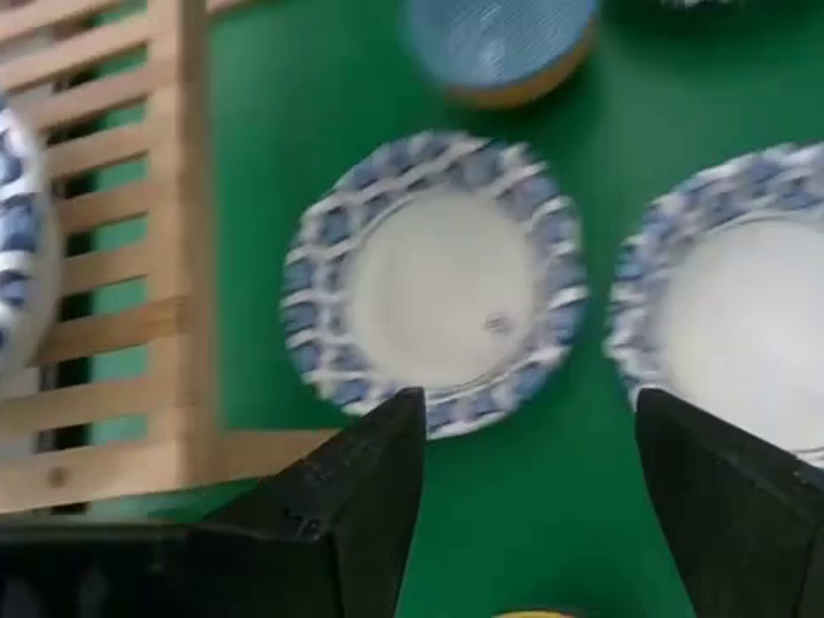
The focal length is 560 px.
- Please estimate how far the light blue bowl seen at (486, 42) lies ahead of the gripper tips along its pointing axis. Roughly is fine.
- 28 centimeters.
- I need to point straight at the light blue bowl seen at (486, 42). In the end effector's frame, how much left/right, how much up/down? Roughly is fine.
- 1 centimeter to the left, 10 centimeters up.
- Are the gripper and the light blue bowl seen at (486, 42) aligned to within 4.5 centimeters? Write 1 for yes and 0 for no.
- 0
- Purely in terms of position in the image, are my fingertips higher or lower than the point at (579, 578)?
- In the image, the fingertips appear higher than the point at (579, 578).
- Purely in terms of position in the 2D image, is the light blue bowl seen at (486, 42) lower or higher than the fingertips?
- In the 2D image, the light blue bowl seen at (486, 42) appears higher than the fingertips.
